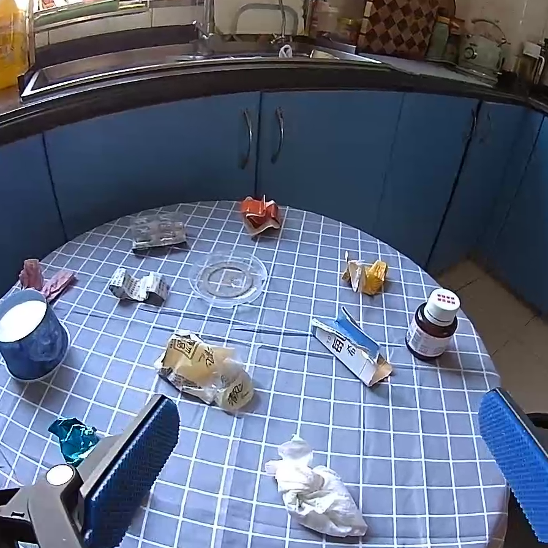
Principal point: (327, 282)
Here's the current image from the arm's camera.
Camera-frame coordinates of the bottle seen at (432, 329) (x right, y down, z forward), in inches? (3.9, 1.5, 13.7)
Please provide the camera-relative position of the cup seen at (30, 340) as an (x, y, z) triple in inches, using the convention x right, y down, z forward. (-10.5, 1.8, 10.2)
